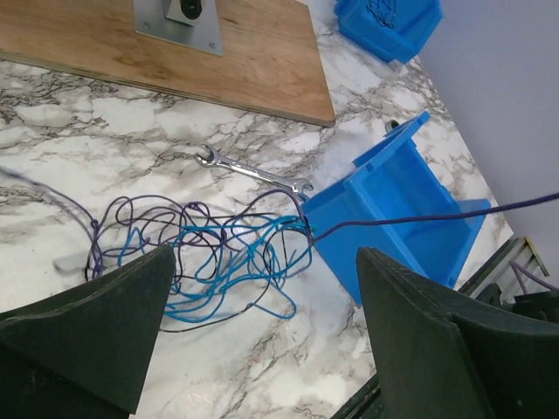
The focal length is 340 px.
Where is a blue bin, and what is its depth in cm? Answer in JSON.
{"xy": [373, 26], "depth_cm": 56.8}
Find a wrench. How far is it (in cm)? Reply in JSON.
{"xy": [212, 159], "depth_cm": 36.4}
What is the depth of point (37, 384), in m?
0.07
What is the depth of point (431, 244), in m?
0.43
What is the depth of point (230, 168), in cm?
37.6
